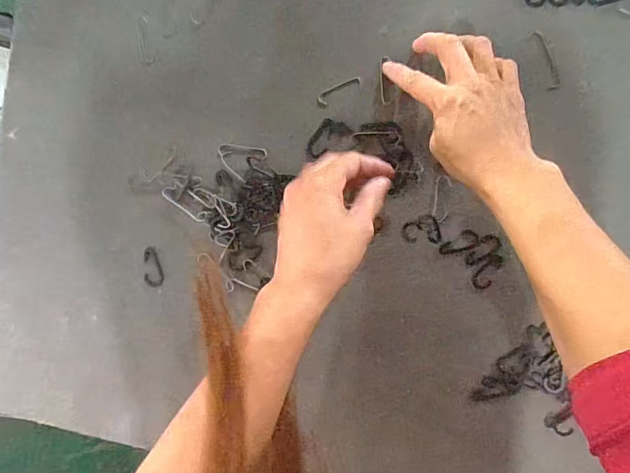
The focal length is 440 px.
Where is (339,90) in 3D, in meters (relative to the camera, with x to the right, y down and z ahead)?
(0.022, -0.129, 0.386)

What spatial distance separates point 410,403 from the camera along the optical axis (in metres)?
0.425

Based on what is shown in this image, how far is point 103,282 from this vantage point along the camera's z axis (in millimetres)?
421

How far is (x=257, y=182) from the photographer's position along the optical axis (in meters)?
0.396

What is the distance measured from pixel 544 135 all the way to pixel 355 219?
8.33 inches

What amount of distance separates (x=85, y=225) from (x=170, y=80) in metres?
0.155

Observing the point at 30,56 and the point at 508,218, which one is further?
the point at 30,56

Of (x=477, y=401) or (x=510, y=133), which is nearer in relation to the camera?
(x=510, y=133)

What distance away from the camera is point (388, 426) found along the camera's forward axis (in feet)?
1.396

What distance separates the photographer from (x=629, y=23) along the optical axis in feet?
1.193

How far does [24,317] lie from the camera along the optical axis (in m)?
0.434

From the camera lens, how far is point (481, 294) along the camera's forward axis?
15.81 inches

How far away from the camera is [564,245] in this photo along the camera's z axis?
260mm

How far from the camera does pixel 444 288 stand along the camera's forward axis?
40.7 cm

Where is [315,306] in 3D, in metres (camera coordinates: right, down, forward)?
(0.001, 0.044, 0.274)

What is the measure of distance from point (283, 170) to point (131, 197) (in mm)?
142

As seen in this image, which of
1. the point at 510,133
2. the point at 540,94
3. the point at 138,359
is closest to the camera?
the point at 510,133

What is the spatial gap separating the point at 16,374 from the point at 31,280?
95 mm

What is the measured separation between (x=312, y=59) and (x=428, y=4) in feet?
0.360

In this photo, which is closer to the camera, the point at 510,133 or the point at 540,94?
the point at 510,133

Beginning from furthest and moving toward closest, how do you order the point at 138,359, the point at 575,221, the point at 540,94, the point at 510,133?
the point at 138,359 → the point at 540,94 → the point at 510,133 → the point at 575,221

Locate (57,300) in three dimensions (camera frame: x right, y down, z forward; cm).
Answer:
(-24.5, 6.1, 42.8)

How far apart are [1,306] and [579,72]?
57.5cm
